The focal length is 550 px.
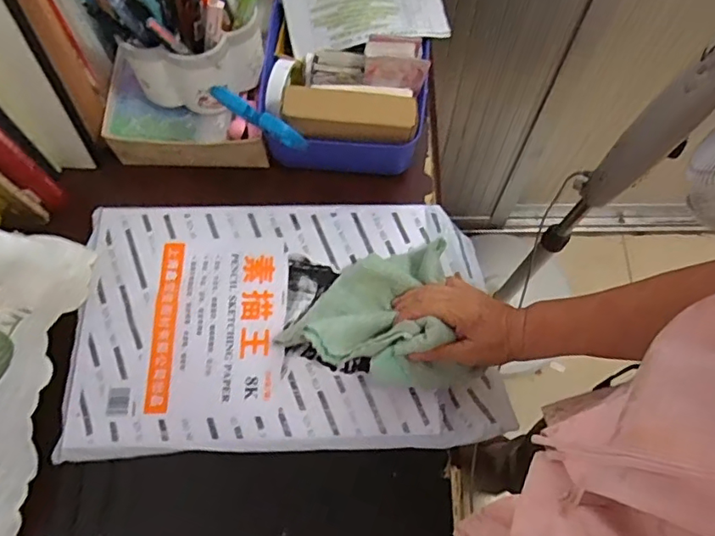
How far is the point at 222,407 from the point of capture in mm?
563

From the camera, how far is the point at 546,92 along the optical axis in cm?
102.9

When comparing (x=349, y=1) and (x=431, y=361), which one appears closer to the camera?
(x=431, y=361)

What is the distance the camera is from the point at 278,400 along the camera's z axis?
565mm

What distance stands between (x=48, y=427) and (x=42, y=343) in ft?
0.266

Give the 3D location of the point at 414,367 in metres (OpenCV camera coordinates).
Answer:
(0.057, 0.099, 0.543)

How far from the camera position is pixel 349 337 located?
551 mm

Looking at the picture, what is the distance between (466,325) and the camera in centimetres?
52.3

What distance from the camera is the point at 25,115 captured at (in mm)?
593

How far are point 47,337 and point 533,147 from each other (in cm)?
98.1

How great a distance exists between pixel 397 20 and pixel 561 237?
49.8cm

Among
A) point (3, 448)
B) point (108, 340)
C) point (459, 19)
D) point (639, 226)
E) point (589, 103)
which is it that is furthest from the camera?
point (639, 226)

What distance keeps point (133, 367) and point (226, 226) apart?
18.0 cm

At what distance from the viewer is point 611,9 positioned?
2.662 feet

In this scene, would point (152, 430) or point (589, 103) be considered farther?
point (589, 103)

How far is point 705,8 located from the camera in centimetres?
80.8

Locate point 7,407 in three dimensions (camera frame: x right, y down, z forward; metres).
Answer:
(-0.319, 0.128, 0.522)

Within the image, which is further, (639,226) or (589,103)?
(639,226)

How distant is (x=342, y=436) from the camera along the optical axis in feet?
1.810

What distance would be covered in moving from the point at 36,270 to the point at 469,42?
733mm

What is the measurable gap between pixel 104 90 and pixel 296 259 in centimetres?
28.9

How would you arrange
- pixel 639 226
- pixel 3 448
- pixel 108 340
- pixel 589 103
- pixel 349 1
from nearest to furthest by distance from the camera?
pixel 3 448
pixel 108 340
pixel 349 1
pixel 589 103
pixel 639 226

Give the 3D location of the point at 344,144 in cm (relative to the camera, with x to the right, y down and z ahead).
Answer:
(-1.3, -13.5, 60.2)
